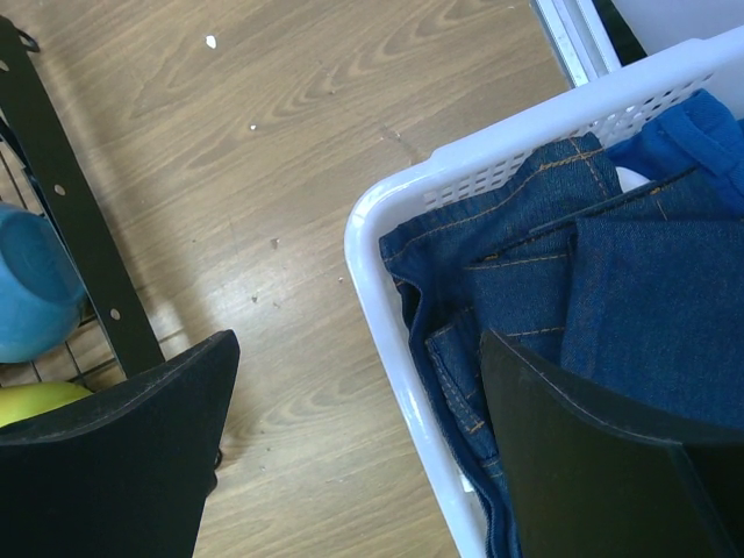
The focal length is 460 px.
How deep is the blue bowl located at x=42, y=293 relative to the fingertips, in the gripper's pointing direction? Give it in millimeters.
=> 104
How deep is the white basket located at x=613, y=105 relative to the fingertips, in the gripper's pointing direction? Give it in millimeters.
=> 132
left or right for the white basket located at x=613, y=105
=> right
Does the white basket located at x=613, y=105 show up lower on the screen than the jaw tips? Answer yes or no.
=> no
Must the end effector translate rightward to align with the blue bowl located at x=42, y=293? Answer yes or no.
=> no
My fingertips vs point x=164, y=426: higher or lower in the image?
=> higher
